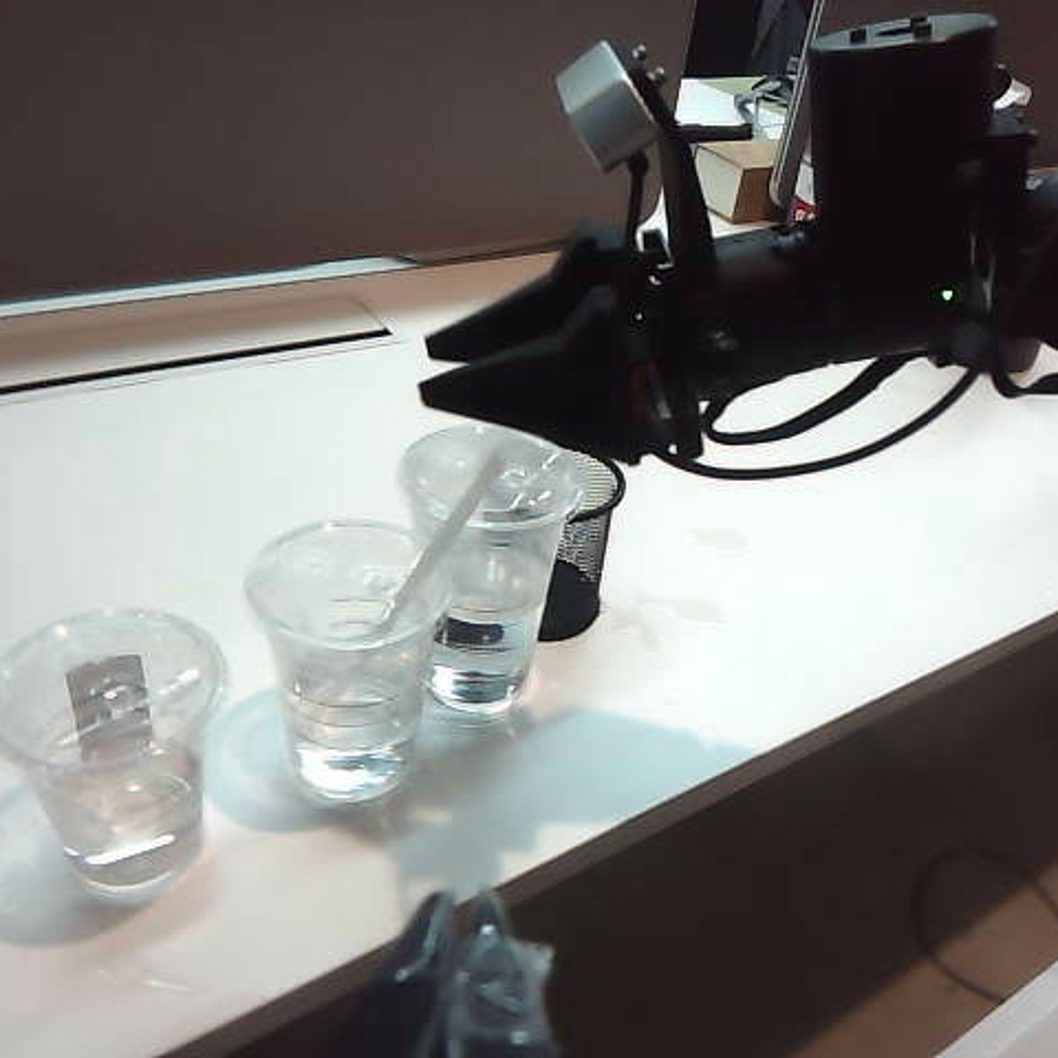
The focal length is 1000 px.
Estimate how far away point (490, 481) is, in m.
0.508
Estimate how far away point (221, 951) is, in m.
0.448
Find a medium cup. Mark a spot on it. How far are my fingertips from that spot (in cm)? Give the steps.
Where the fingertips would meet: at (461, 932), depth ≈ 9.5 cm
Medium cup: at (95, 704), depth ≈ 42.5 cm
Ahead = object depth − fingertip depth = 42.5 − 9.5 = 33.0 cm
Right of the fingertips ≈ -18.6 cm
Down from the fingertips ≈ 3.5 cm
Total distance = √(ahead² + right² + down²) = √(33.0² + (-18.6)² + 3.5²) = 38.0 cm
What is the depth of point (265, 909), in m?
0.466
